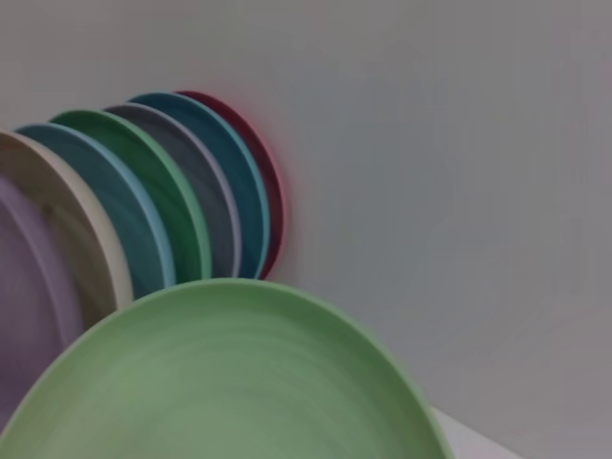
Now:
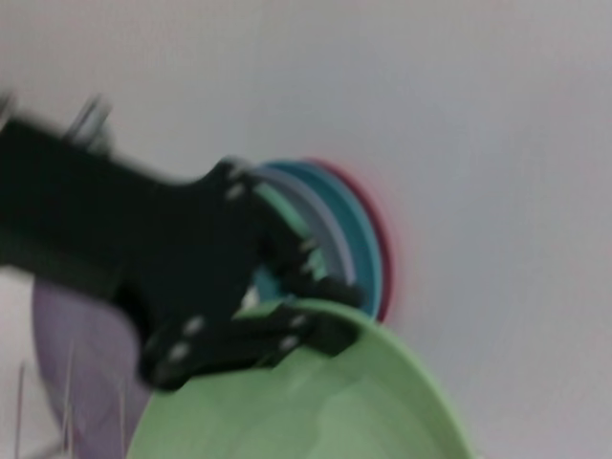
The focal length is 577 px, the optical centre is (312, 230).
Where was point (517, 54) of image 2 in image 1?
out of view
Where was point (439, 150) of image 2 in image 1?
[318, 68]
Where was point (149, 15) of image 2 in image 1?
out of view
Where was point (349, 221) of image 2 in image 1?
[227, 149]
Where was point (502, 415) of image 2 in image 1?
[396, 334]
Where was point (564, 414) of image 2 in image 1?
[452, 328]
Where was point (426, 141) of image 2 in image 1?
[305, 58]
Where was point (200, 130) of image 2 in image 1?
[70, 61]
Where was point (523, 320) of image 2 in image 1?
[409, 240]
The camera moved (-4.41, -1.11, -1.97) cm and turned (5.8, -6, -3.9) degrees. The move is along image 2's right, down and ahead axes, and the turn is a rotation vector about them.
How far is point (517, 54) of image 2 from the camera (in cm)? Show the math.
Same point in image 1: out of view, so can't triangulate
Depth ~ 41.8 cm
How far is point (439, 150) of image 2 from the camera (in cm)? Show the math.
Same point in image 1: (318, 68)
Lens distortion: small
With the camera's turn undone = (318, 68) rotated by (-5.8, 6, 3.9) degrees = (387, 131)
Parallax in x = 387 - 439 = -52 px
Pixels from centre = 387 - 312 = 75 px
Depth = (focal length * move right - pixels from centre * move ahead) / parallax = (577 * (-4.41) - 75 * (-1.97)) / (-52) = (-2544.57 - (-147.75)) / (-52) = -2396.82 / (-52) = 46.1 cm
